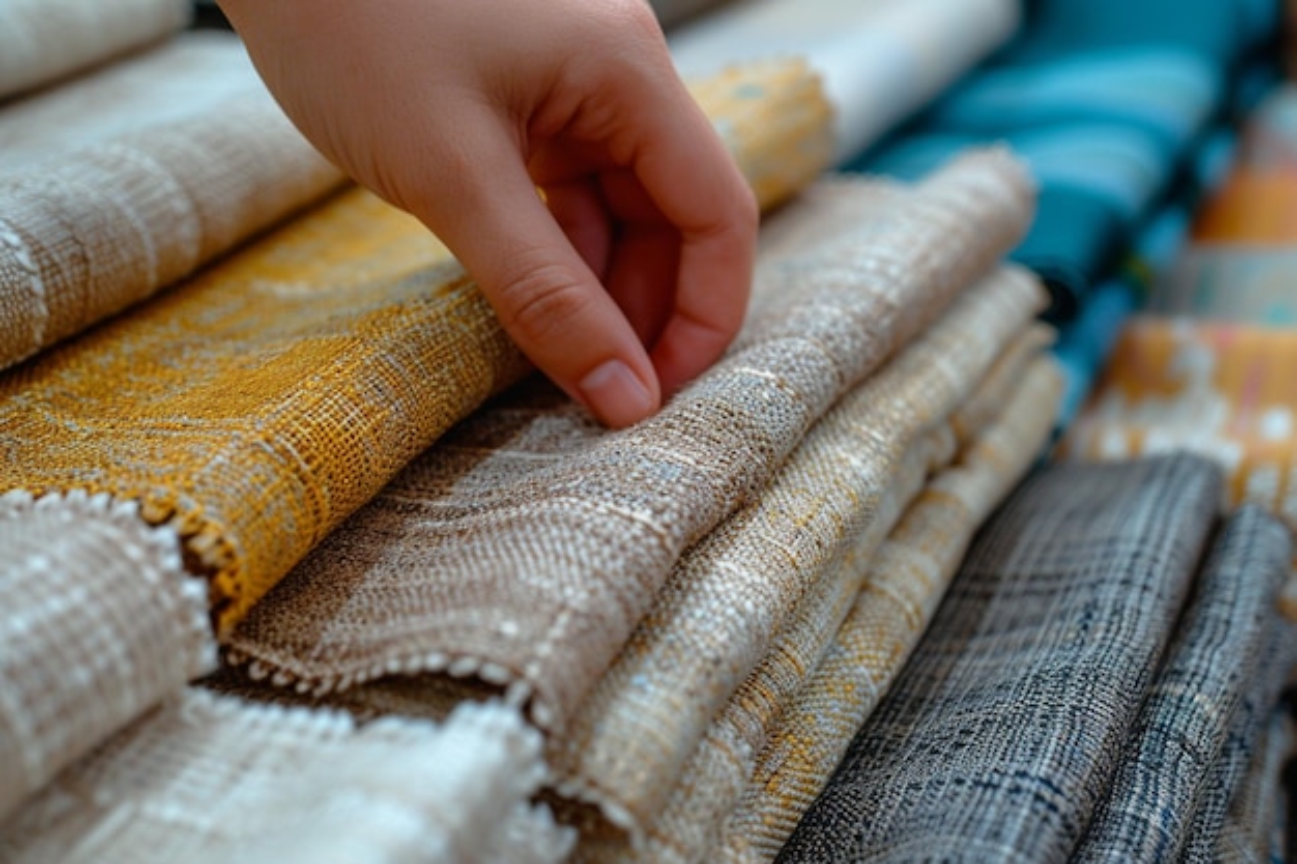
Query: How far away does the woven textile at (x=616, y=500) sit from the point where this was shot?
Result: It's 0.366 m away.
